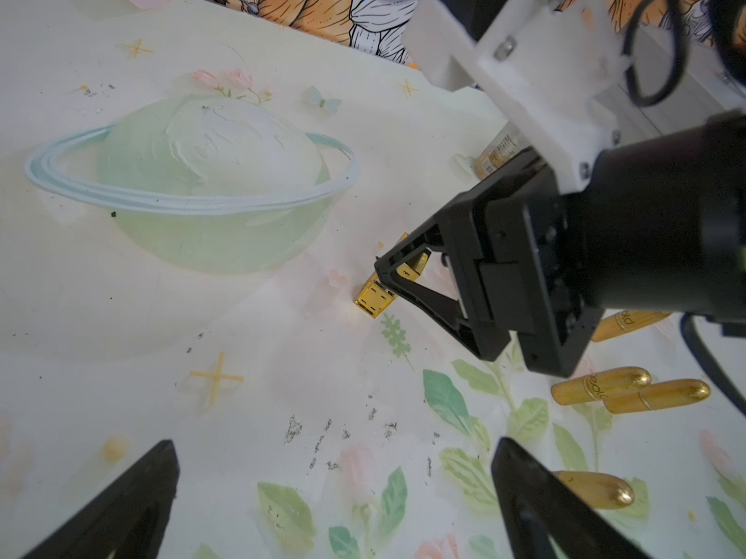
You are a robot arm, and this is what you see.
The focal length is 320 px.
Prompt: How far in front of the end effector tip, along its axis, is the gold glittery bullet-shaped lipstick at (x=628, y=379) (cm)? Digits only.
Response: 11.9

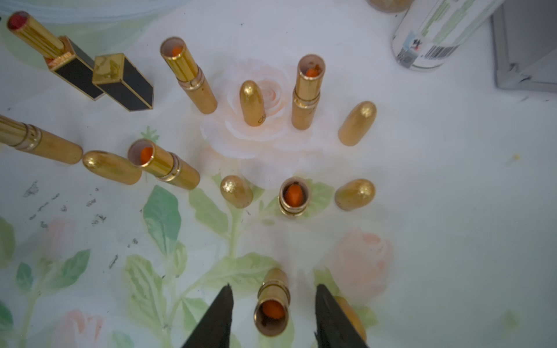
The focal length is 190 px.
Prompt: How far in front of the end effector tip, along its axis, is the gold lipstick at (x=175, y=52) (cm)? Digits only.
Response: 8.0

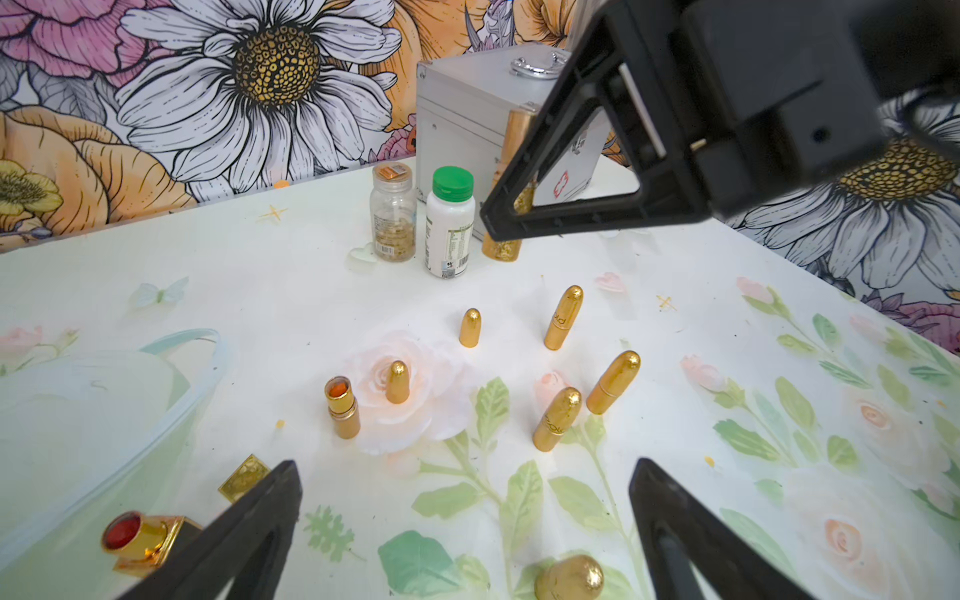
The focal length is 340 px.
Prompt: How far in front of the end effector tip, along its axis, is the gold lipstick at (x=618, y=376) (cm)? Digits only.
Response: 14.3

